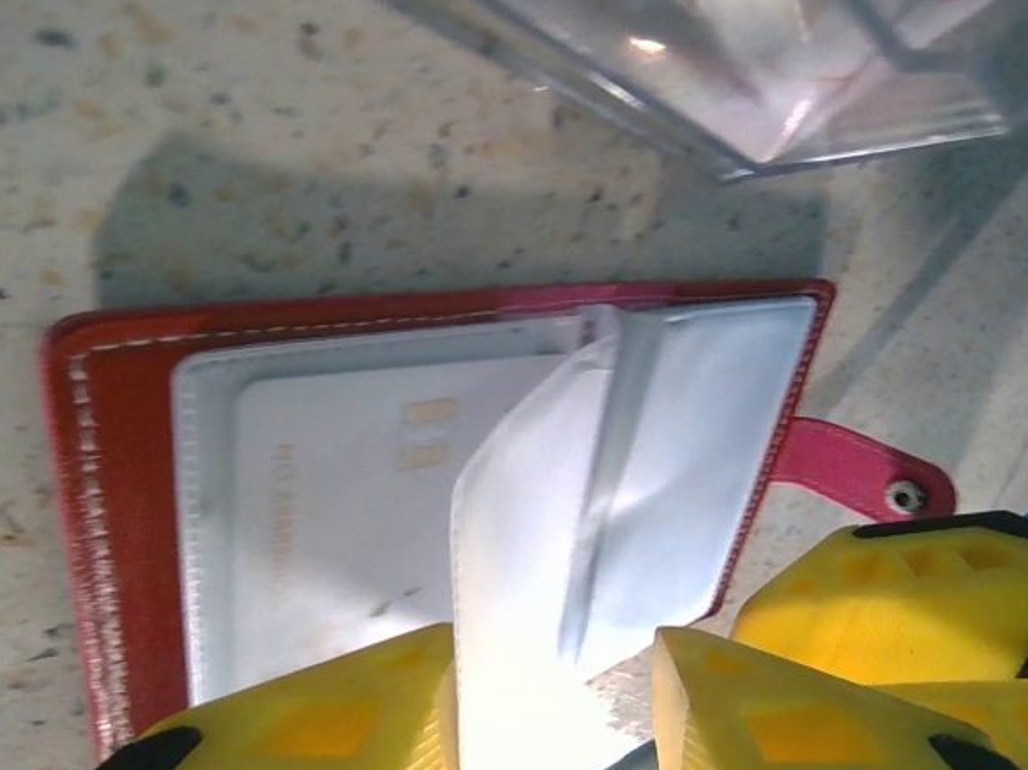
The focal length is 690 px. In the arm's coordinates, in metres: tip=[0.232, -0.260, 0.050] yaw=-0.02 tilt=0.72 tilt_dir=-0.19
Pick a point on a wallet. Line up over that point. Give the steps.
Wallet: at (302, 481)
Going straight down, the gripper lands at: (441, 538)
Gap right in the image ~ -0.018 m
Gap up in the image ~ 0.022 m
Image right, in the arm's axes = (cos(yaw), sin(yaw)) = (cos(-0.02), sin(-0.02)) = (1.000, -0.020)
Image up, in the arm's axes = (-sin(yaw), cos(yaw)) = (0.020, 1.000)
Move = gap right * image right + gap up * image up = -0.018 * (1.000, -0.020) + 0.022 * (0.020, 1.000) = (-0.018, 0.022) m
Target = tip + move = (0.232, -0.260) + (-0.018, 0.022) = (0.214, -0.238) m
Length of the move = sqrt((-0.018)**2 + 0.022**2) = 0.028 m
Already lined up (within 0.02 m)? 0.028 >= 0.02, so no
